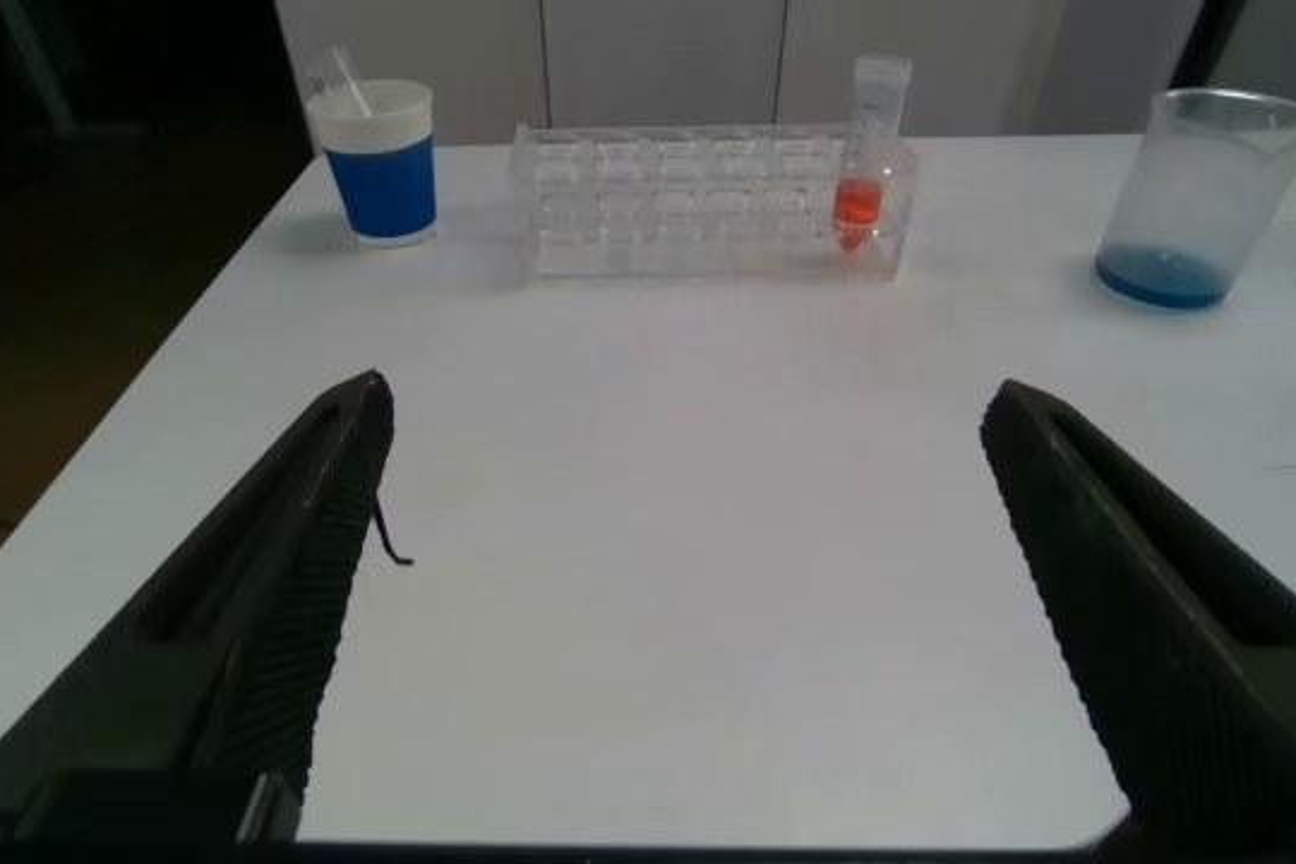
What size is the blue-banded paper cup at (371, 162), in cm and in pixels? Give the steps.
Actual size ≈ 11.0 cm
Edges: (368, 82), (375, 246)
Size in pixels = √((375 − 368)² + (246 − 82)²) = 164 px
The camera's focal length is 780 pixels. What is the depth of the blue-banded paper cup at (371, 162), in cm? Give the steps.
Distance from the camera = focal length × actual size ÷ size in pixels = 780 × 11.0 ÷ 164 = 52.3 cm
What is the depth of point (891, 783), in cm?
24.8
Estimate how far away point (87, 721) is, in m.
0.066
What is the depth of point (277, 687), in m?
0.079
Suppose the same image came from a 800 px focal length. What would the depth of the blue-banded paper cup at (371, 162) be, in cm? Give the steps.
Distance from the camera = focal length × actual size ÷ size in pixels = 800 × 11.0 ÷ 164 = 53.7 cm
